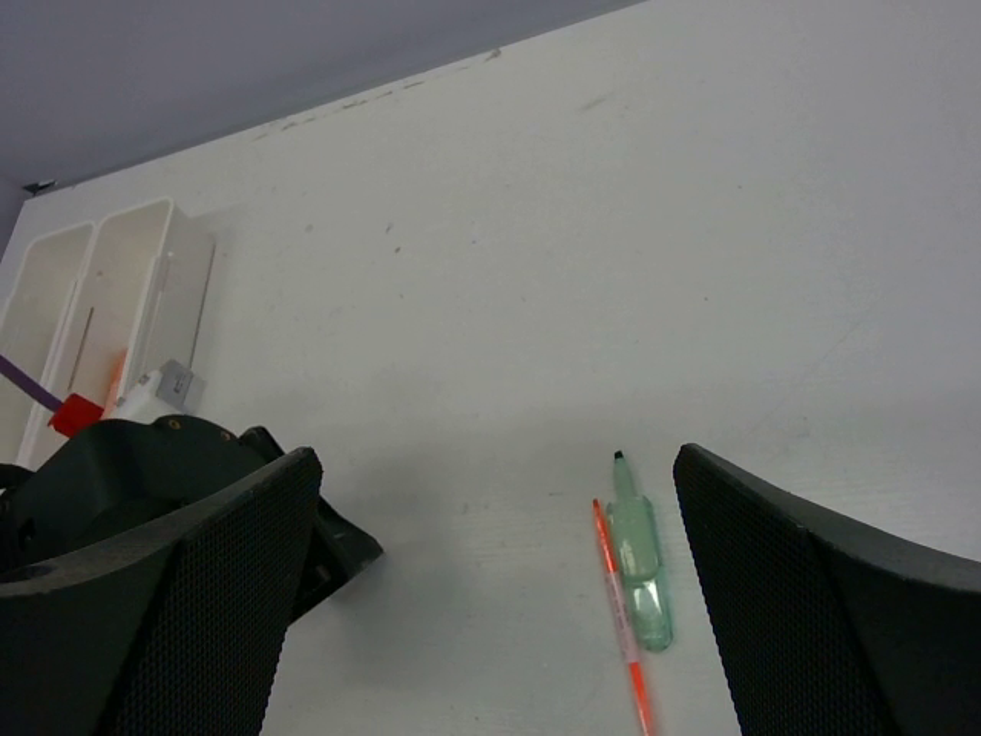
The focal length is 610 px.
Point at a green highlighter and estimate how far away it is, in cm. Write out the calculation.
Pixel: (632, 512)
Endpoints: (618, 451), (658, 651)
Apparent span = √((658 − 618)² + (651 − 451)²) = 204 px
True span ≈ 11.4 cm
Depth = focal length × true span ÷ apparent span = 610 × 11.4 ÷ 204 = 34.1 cm
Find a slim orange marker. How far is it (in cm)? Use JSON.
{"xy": [624, 629], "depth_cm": 33.7}
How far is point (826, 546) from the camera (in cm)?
8.5
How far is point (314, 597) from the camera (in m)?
0.310
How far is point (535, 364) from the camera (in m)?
0.425
